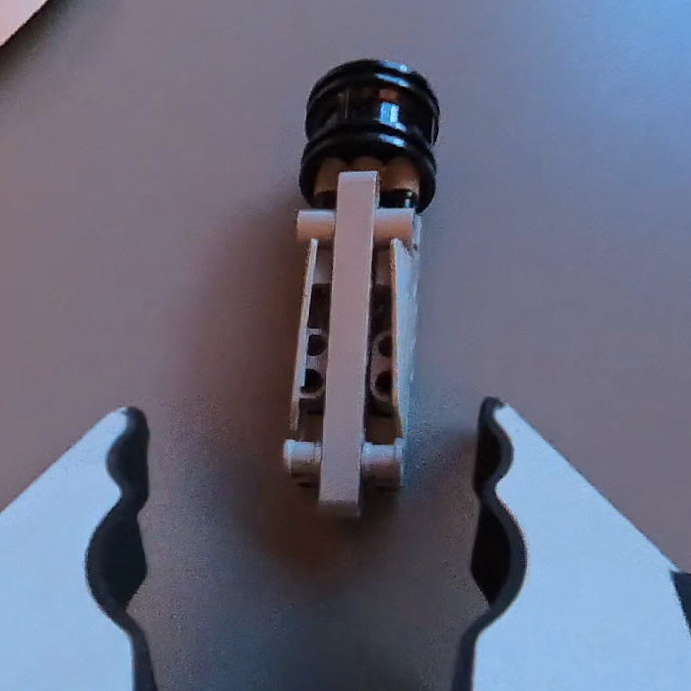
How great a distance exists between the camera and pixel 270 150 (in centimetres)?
19.9

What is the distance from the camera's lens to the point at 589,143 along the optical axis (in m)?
0.185

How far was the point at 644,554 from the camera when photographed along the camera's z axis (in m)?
0.092

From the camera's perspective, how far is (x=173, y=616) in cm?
14.6

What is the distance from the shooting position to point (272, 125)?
0.664 feet

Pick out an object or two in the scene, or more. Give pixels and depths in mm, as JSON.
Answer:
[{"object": "small grey brick assembly", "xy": [353, 340], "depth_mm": 145}, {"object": "grey table", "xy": [664, 269], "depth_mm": 167}, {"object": "black wheel", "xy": [369, 123], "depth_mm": 161}]

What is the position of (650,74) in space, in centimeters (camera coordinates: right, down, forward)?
(7.2, -6.1, 19.1)

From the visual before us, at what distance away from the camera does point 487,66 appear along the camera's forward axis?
199 mm

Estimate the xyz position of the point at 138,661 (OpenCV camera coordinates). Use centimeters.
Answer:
(-2.3, 3.5, 7.3)

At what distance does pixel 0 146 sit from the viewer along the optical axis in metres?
0.214

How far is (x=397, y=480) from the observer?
0.140 metres
